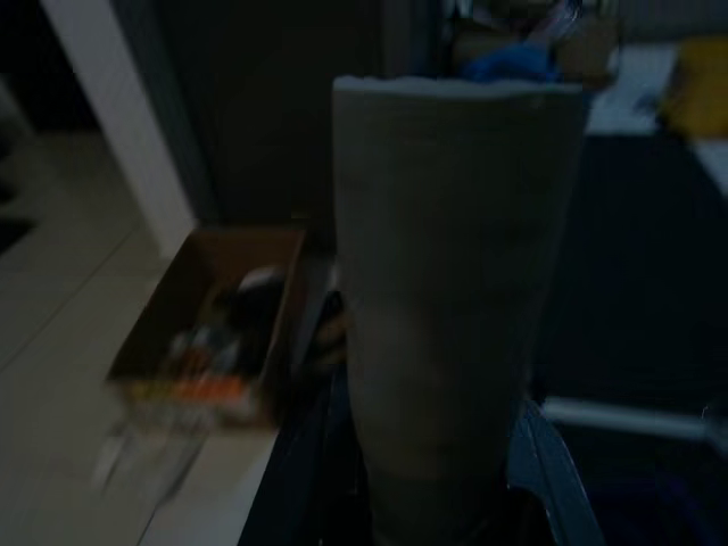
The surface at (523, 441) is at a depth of 7.2 cm.
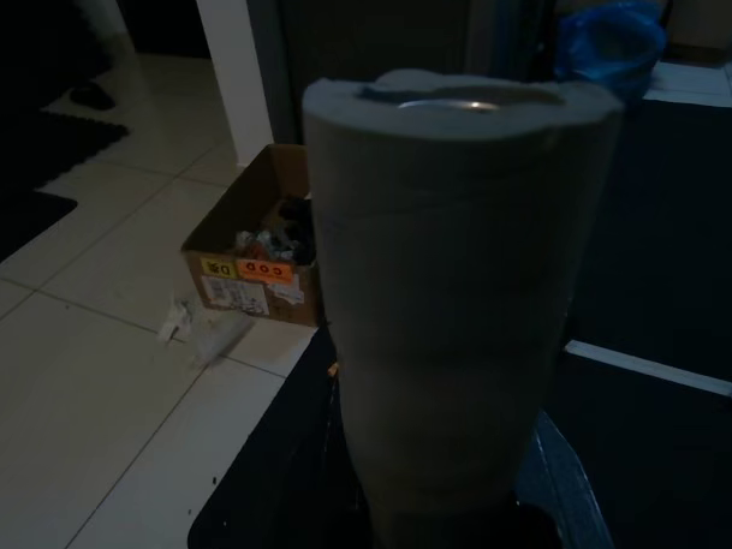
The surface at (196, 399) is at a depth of 100.2 cm.
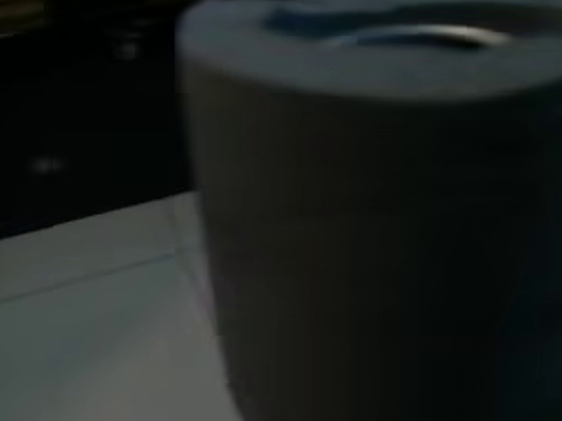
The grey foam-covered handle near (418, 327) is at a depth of 6.1 cm.
